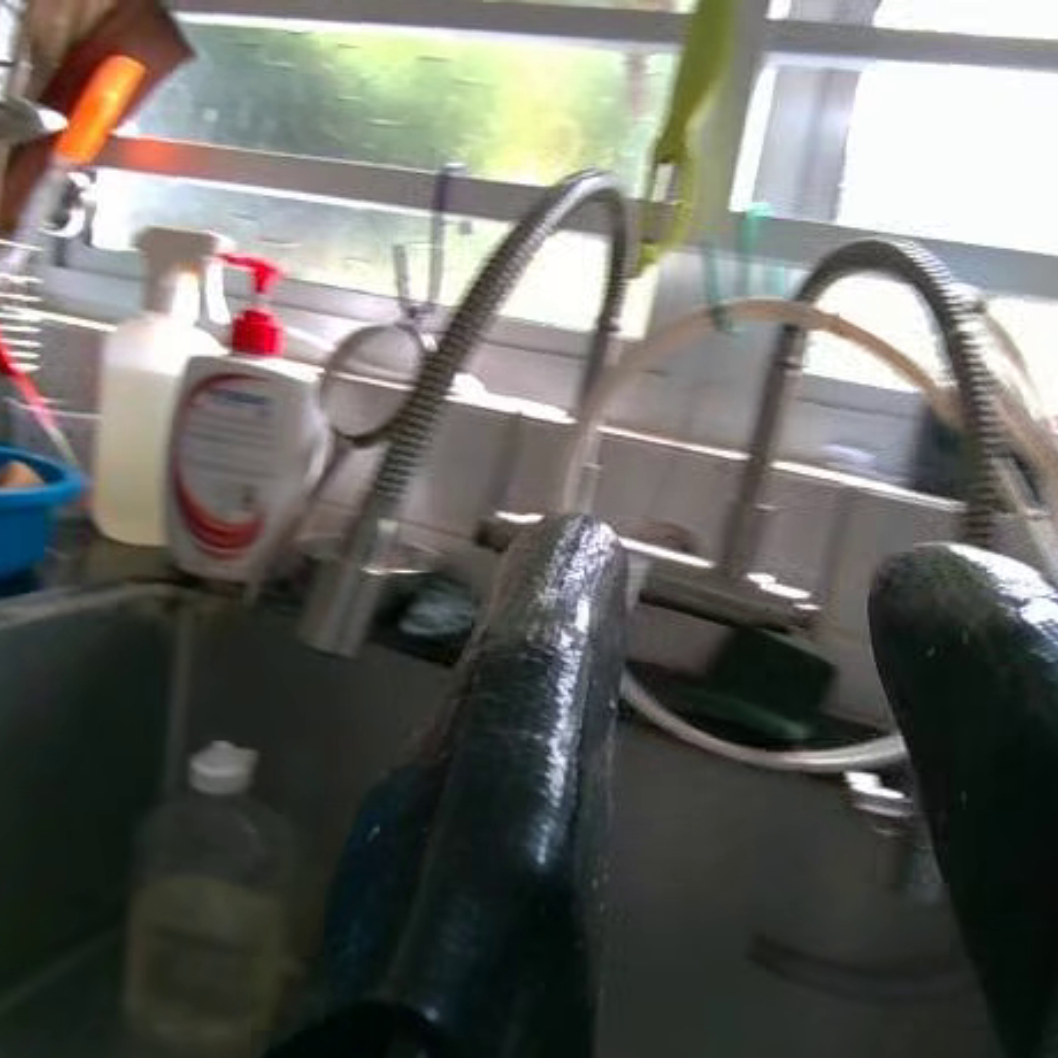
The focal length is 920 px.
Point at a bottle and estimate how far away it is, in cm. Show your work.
Pixel: (208, 918)
Endpoints: (137, 891), (286, 899)
Span in pixels = √((286 − 137)² + (899 − 891)²) = 149 px
Physical span ≈ 7.8 cm
Distance = focal length × physical span ÷ span in pixels = 920 × 7.8 ÷ 149 = 48.2 cm
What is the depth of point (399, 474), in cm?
33.8
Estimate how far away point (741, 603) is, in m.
0.473
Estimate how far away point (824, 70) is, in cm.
54.1
